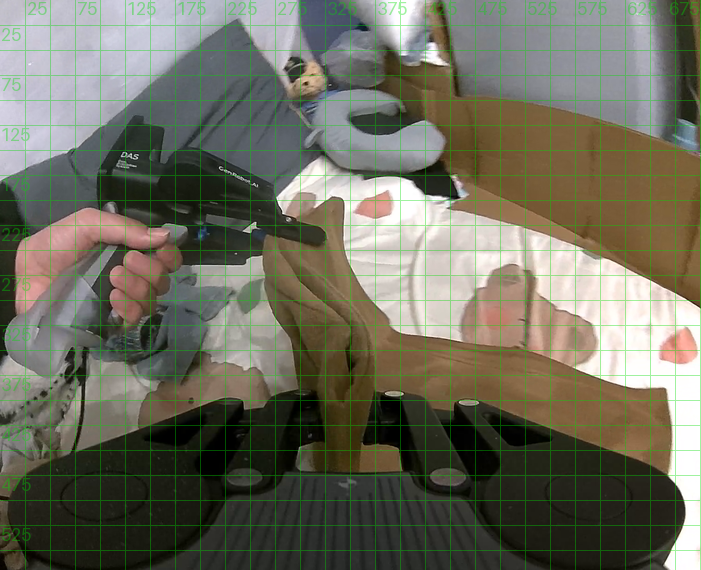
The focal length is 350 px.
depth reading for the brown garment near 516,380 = 0.33 meters
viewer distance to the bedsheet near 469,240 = 0.54 meters
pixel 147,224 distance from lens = 0.22 meters
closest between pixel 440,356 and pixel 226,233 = pixel 226,233
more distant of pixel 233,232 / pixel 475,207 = pixel 475,207
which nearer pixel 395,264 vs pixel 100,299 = pixel 100,299
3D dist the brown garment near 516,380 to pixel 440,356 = 0.09 meters
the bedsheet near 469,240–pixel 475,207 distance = 0.17 meters
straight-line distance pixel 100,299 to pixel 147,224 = 0.07 meters
